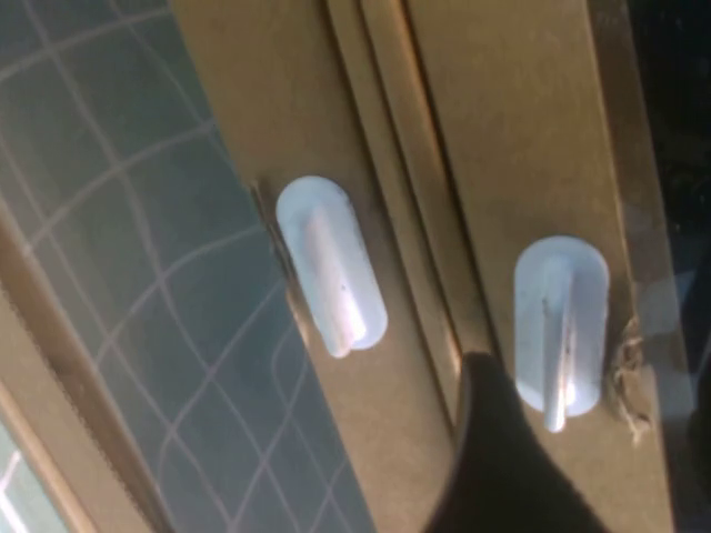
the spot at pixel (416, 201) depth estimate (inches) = 5
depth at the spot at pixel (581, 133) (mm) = 106
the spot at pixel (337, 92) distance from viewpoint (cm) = 12
